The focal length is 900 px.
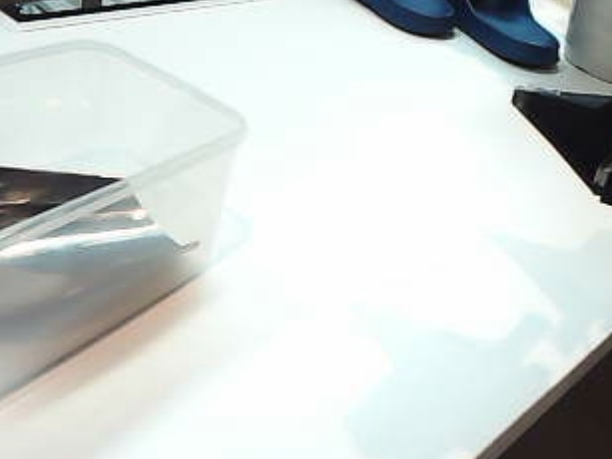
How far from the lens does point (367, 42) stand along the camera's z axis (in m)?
0.984

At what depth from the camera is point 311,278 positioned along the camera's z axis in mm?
603

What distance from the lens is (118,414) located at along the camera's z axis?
18.77 inches

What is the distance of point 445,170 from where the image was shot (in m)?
0.773

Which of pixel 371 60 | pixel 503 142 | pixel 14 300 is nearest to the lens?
pixel 14 300

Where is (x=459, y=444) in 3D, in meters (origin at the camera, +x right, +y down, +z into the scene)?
(0.086, 0.119, 0.508)

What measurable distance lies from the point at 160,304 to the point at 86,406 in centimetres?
9.0

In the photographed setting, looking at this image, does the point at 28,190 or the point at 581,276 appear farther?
the point at 581,276

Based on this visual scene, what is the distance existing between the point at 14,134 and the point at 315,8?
1.723 feet

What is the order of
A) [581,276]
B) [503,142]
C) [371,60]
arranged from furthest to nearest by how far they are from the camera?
[371,60]
[503,142]
[581,276]

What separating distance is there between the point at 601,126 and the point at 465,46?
22.07 inches

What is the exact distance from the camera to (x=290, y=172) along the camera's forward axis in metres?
0.711

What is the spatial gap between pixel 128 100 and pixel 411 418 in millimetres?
260

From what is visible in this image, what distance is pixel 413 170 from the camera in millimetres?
760

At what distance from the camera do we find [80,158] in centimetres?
60.7

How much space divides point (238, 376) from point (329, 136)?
1.015 feet

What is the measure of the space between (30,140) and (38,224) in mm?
188

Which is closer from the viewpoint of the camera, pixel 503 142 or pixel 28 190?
pixel 28 190

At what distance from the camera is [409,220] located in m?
0.690

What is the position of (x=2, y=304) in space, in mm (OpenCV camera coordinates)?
(-137, 33, 433)

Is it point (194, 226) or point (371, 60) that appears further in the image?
point (371, 60)

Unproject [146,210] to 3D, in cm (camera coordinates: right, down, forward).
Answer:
(-8.3, -1.0, 48.7)

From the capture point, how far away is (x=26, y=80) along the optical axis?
562 millimetres
